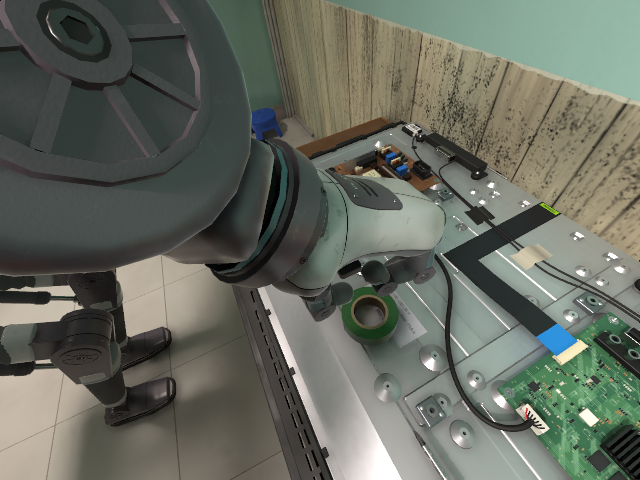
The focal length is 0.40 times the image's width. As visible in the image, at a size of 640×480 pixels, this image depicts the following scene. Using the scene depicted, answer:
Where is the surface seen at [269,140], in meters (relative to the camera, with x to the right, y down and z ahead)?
(-0.022, -0.044, 0.122)

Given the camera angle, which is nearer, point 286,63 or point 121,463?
point 121,463

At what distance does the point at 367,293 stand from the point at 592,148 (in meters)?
0.368

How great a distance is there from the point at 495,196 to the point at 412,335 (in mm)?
263

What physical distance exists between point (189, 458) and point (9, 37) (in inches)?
43.86

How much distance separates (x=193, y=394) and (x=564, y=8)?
1261 mm

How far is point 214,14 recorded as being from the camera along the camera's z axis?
0.069 meters

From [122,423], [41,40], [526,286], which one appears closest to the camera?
[41,40]

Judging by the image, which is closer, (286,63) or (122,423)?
(122,423)

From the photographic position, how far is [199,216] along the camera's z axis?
0.063 meters

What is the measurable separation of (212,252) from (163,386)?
43.54 inches

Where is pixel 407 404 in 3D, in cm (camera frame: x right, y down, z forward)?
(8.3, 15.6, 26.1)

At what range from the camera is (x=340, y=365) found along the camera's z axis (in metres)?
0.292

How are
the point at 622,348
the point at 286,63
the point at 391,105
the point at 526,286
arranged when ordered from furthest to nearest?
1. the point at 286,63
2. the point at 391,105
3. the point at 526,286
4. the point at 622,348

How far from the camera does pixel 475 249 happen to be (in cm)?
36.0

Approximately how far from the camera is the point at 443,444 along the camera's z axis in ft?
0.794

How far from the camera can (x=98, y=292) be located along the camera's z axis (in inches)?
29.94

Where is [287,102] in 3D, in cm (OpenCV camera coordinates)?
(-23.9, -101.2, 203.4)

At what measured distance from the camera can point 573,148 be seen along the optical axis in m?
0.394

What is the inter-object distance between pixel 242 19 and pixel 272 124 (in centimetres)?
58.5

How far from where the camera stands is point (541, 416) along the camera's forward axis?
0.238m

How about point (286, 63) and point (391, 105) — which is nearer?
point (391, 105)

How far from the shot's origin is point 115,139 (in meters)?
0.050
